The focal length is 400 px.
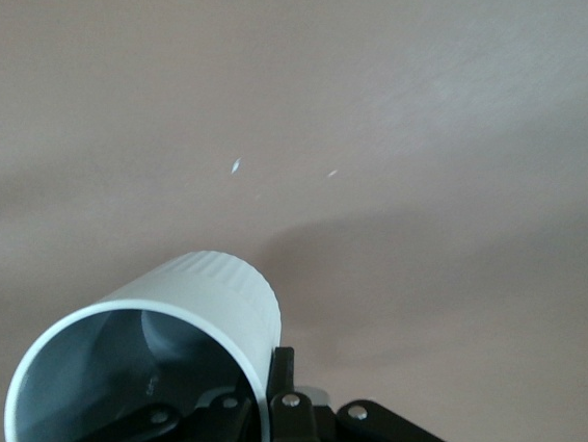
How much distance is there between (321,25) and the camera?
0.261 metres

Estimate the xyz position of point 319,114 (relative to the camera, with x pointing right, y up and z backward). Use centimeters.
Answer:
(1.7, 7.0, -26.7)

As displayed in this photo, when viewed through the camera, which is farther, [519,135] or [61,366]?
[519,135]

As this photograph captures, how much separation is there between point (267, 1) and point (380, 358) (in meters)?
0.252

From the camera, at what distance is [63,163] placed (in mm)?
281

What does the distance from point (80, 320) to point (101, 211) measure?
161 millimetres

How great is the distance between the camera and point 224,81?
269mm

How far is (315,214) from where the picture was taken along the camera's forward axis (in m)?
0.273

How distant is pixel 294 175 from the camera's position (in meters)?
0.272

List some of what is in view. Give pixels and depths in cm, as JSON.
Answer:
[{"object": "cup", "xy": [169, 335], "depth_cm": 19.3}]

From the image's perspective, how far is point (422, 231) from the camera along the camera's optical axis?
0.885 ft

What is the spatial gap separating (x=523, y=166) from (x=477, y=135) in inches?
1.44

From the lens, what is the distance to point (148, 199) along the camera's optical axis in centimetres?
28.0

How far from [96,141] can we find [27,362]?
0.196 meters

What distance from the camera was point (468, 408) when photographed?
0.915ft

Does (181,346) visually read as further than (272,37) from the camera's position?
No

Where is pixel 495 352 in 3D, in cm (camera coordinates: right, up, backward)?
(13.9, -9.0, -27.4)

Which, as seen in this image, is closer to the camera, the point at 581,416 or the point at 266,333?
the point at 266,333
